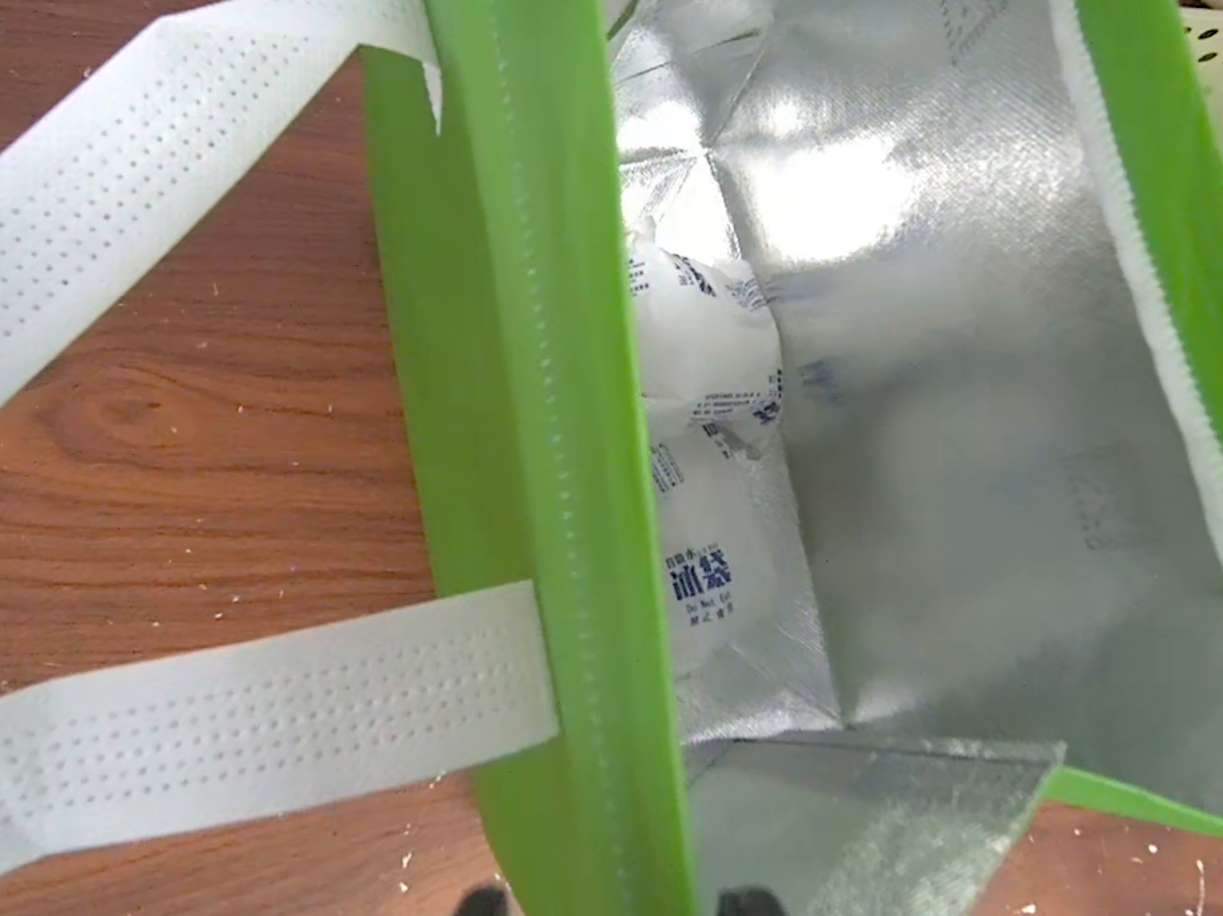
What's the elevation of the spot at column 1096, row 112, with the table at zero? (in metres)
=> roughly 0.225 m
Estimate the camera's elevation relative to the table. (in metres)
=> roughly 0.363 m
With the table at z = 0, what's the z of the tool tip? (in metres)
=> roughly 0.261 m
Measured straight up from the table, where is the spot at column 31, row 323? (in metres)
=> roughly 0.247 m
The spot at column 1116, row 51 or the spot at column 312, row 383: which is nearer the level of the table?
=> the spot at column 312, row 383
